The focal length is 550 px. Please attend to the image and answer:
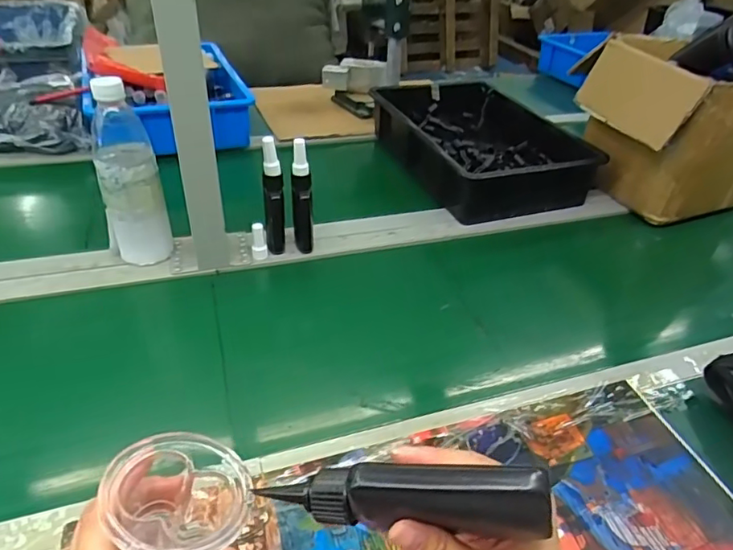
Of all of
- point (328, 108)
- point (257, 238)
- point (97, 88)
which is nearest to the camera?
point (97, 88)

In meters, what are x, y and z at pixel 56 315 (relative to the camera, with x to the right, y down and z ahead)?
(-0.401, 0.053, 0.737)

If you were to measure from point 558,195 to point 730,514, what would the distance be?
0.523 meters

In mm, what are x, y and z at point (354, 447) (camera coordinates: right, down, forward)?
(-10, 159, 503)

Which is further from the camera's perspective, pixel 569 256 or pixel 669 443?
pixel 569 256

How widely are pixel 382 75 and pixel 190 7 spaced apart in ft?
2.161

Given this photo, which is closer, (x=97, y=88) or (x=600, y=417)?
(x=600, y=417)

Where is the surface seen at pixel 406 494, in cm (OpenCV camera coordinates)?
(1.8, 9.8, 24.2)

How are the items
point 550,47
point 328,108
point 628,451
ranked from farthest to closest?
point 550,47 > point 328,108 > point 628,451

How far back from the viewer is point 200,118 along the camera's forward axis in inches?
24.98

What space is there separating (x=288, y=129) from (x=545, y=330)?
67.4cm

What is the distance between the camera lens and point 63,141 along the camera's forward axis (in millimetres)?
952

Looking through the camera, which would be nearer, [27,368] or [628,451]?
[628,451]

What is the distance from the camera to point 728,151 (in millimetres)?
785

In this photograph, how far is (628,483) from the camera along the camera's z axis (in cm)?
47.8

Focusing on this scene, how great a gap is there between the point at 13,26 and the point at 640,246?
198.5 centimetres

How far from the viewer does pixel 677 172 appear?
0.805 meters

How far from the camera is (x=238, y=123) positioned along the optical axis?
1016 millimetres

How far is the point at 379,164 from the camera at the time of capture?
44.33 inches

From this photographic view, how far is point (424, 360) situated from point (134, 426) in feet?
1.908

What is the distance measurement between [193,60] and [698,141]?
0.697 metres

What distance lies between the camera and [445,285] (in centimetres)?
110.8

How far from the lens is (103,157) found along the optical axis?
66.0 centimetres
